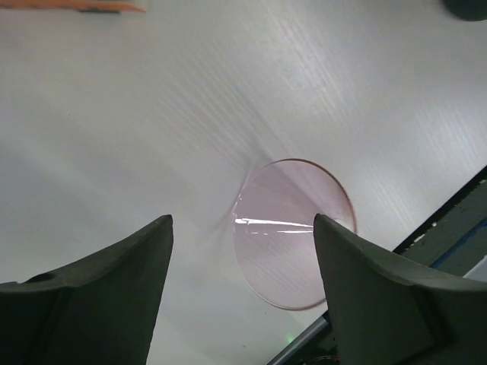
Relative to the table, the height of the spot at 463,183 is 0.0cm.
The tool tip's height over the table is 10.9cm.
